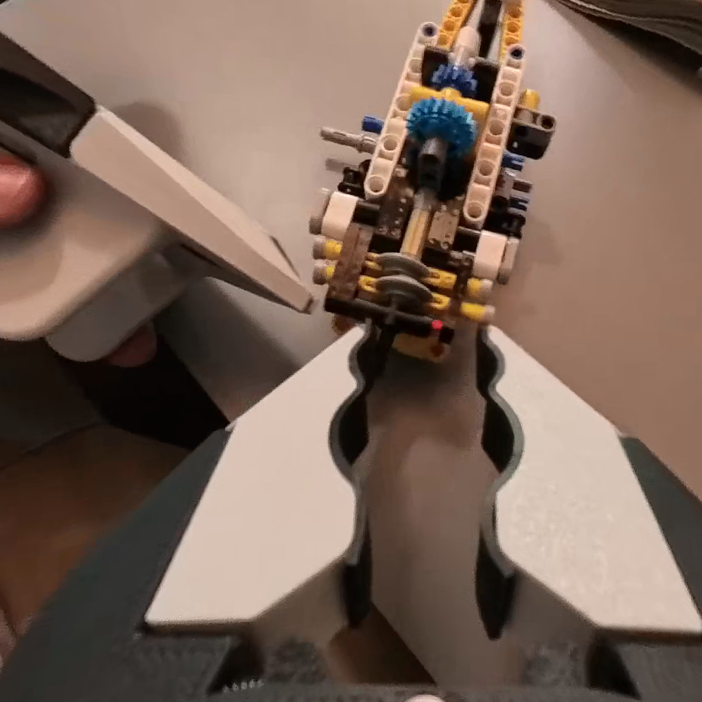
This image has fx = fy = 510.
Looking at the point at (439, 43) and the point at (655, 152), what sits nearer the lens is the point at (439, 43).
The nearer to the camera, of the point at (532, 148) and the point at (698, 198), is the point at (532, 148).
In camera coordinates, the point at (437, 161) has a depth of 153 mm.
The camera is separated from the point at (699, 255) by 195 mm.
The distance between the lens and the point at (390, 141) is 168 mm.
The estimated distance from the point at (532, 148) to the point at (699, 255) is 88 mm.
